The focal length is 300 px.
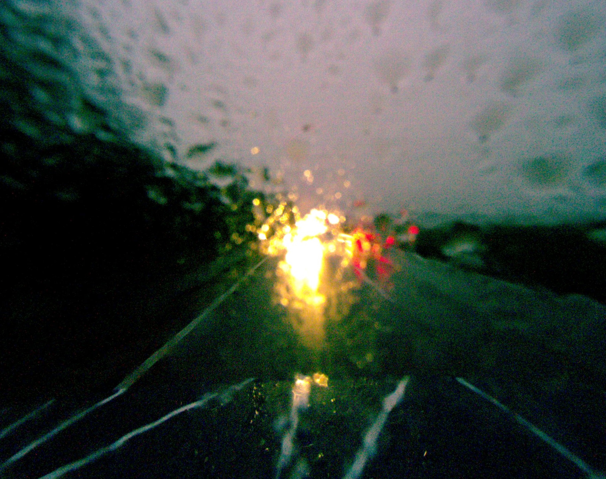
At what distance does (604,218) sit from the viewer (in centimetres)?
176

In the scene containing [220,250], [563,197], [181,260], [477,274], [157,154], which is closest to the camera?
[563,197]

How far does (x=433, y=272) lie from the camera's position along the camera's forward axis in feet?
33.9

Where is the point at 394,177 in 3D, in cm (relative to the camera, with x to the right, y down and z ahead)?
(78, -53, 256)

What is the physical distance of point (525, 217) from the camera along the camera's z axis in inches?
91.3

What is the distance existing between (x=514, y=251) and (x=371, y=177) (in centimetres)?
2822

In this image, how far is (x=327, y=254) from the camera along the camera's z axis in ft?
50.3

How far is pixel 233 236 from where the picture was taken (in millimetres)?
30960

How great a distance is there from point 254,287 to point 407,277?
4.57 metres

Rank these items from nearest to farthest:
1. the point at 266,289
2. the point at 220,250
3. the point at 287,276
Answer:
the point at 266,289 → the point at 287,276 → the point at 220,250

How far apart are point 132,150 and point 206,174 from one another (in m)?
20.4

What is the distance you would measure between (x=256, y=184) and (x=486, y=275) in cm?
2707

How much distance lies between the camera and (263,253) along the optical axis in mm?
17710

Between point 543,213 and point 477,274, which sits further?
point 477,274

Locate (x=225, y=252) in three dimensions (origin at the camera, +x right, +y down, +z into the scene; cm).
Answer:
(-494, 80, 1932)

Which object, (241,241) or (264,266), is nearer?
(264,266)

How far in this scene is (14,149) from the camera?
616cm

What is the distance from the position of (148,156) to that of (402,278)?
33.6 feet

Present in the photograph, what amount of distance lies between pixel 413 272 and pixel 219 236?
20.6 metres

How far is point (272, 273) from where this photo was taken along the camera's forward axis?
10039 mm

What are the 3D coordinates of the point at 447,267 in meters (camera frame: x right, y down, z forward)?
(5.70, 1.10, 12.02)

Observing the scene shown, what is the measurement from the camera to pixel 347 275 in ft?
31.4
